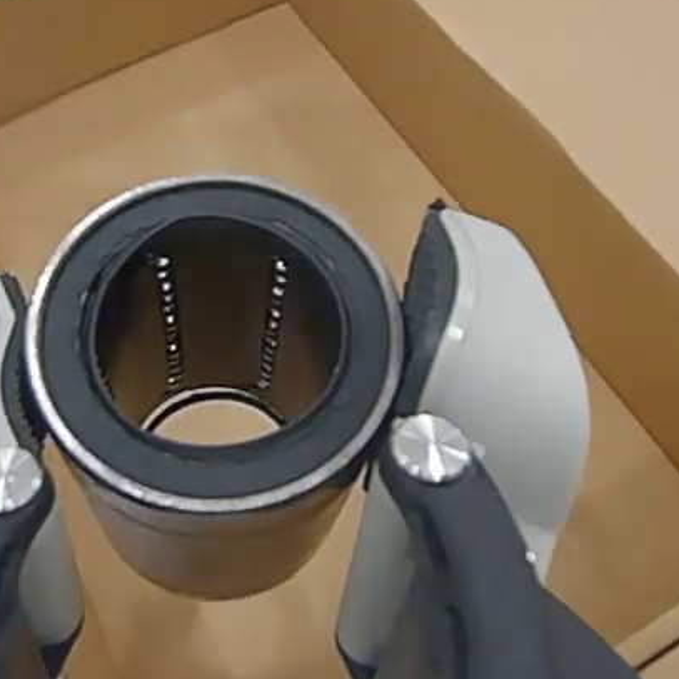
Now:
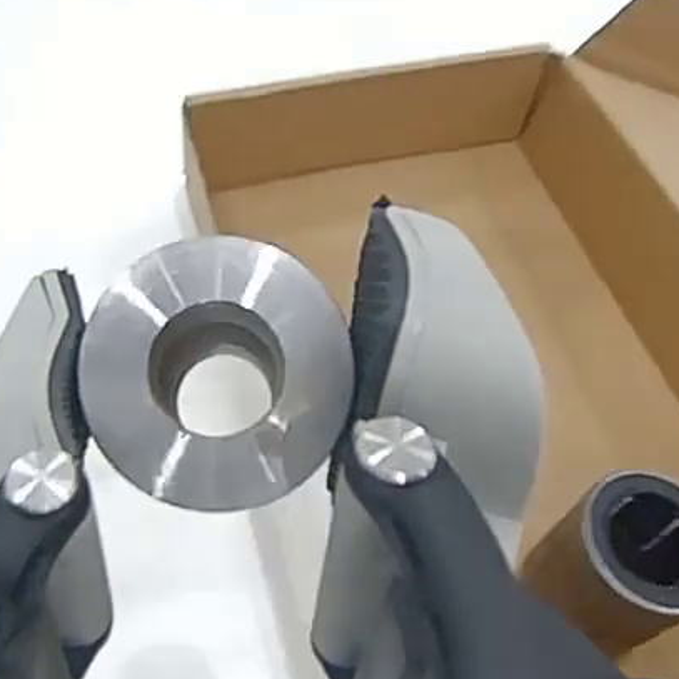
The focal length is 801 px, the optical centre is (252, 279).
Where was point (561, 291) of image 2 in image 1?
[356, 167]
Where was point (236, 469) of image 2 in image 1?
moved
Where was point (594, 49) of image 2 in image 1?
out of view
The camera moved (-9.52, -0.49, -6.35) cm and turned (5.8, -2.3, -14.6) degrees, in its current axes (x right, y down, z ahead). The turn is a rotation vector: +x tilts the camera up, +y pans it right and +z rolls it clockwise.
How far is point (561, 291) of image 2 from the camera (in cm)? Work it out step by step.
Same point in image 1: (356, 167)
Lens distortion: small
With the camera's turn undone = (356, 167) rotated by (-5.8, 2.3, 14.6) degrees = (402, 281)
Disparity in x = 402 − 561 = -159 px
Pixels from centre = 402 − 252 = 150 px
Depth = (focal length × move right − pixels from centre × move ahead) ÷ disparity = (801 × (-9.52) − 150 × (-6.35)) ÷ (-159) = (-7625.52 − (-952.5)) ÷ (-159) = -6673.02 ÷ (-159) = 42.0 cm
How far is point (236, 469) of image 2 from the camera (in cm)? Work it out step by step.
Same point in image 1: it moved, so can't triangulate
Estimated depth ≈ 10.7 cm
